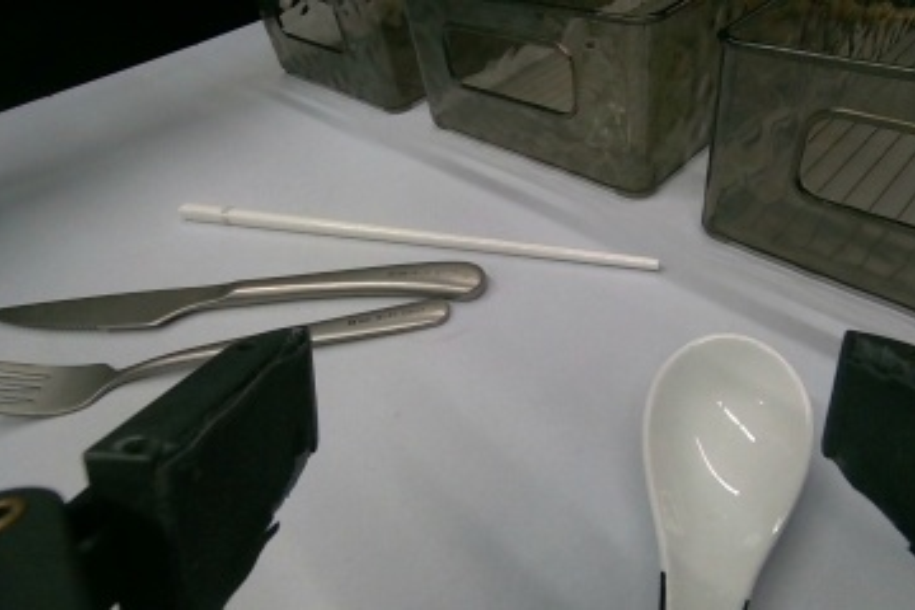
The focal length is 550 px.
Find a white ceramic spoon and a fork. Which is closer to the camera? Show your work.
White ceramic spoon: at (728, 446), depth ≈ 14.4 cm
Fork: at (128, 369), depth ≈ 21.0 cm
Comparison: 14.4 < 21.0
Closer: white ceramic spoon
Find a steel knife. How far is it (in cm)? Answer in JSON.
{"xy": [230, 296], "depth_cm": 23.0}
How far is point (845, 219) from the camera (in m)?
0.177
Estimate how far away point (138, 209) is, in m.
0.305
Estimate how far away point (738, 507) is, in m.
0.133
